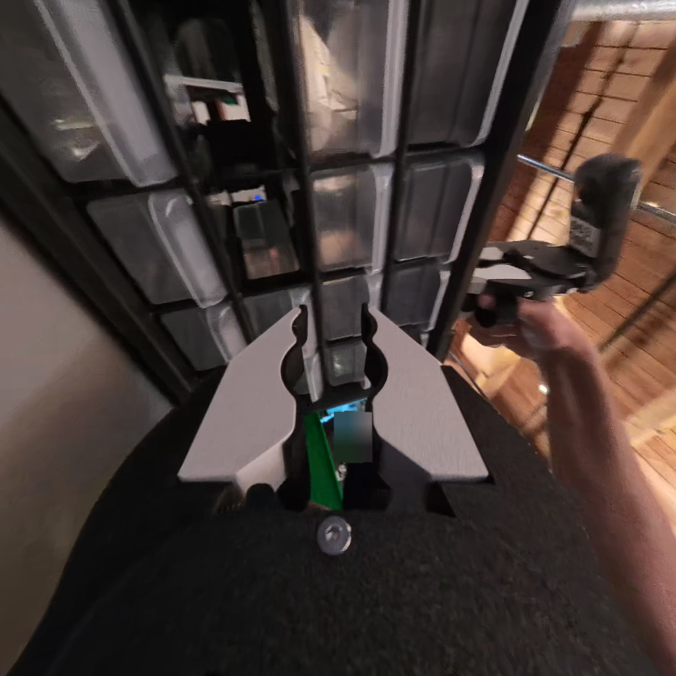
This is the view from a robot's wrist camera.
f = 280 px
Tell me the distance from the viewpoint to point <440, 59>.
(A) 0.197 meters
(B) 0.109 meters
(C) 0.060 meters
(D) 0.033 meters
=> (B)
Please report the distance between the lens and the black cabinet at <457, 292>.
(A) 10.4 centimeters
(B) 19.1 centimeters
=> (B)
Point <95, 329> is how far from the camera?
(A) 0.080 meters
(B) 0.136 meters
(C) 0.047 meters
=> (B)
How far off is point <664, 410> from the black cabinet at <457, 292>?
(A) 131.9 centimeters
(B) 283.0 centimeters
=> (B)
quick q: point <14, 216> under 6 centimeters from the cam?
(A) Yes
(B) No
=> (B)
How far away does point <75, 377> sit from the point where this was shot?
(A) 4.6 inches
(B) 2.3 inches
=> (A)
